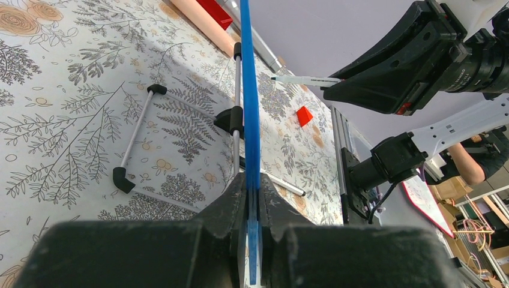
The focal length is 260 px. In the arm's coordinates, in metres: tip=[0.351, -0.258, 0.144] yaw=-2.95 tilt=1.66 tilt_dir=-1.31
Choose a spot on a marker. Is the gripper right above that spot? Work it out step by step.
Marker: at (301, 80)
Going straight down, the gripper lands at: (155, 255)
Offset right in the image ≈ 0.059 m
Offset up in the image ≈ 0.163 m
Image right, in the arm's axes = (cos(yaw), sin(yaw)) = (cos(-2.95), sin(-2.95)) = (-0.982, -0.190)
Image up, in the arm's axes = (-sin(yaw), cos(yaw)) = (0.190, -0.982)
Move = offset right · image right + offset up · image up = 0.059 · (-0.982, -0.190) + 0.163 · (0.190, -0.982) = (-0.027, -0.171) m
Goal = tip + move = (0.351, -0.258) + (-0.027, -0.171) = (0.324, -0.429) m
Distance to move = √((-0.027)² + (-0.171)²) = 0.173 m
Lined up (within 0.02 m)? 0.173 ≥ 0.02, so no
